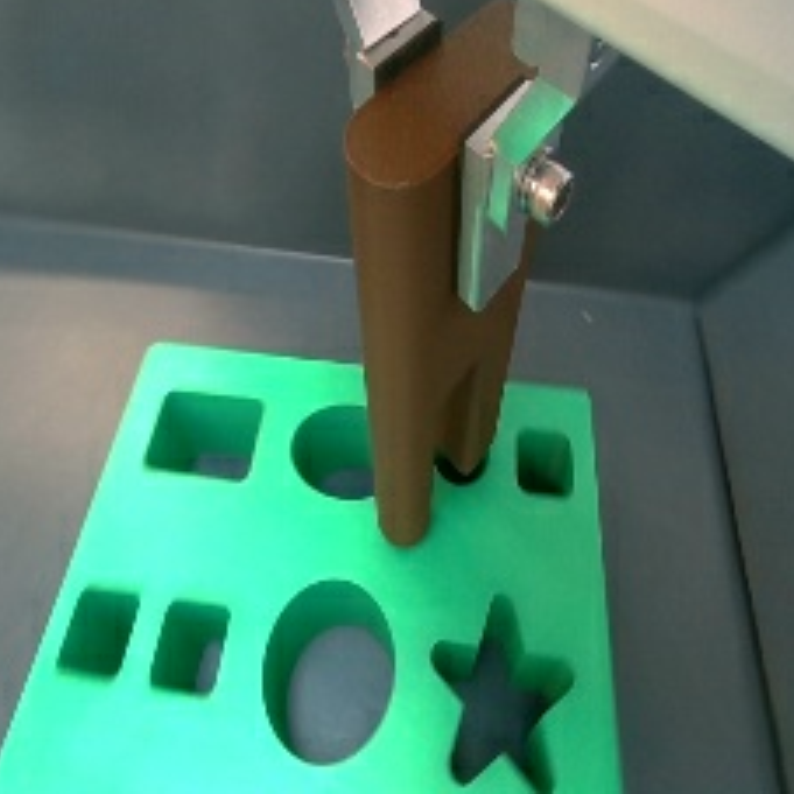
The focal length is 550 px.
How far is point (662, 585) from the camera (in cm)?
28.4
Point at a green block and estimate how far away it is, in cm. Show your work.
Location: (211, 529)
Endpoints: (68, 570), (603, 570)
Size in pixels = 603 - 68 = 535 px
Actual size ≈ 23.3 cm
Distance from the camera = focal length * actual size / size in pixels = 550 * 23.3 / 535 = 24.0 cm
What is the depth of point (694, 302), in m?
0.370
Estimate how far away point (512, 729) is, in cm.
24.7
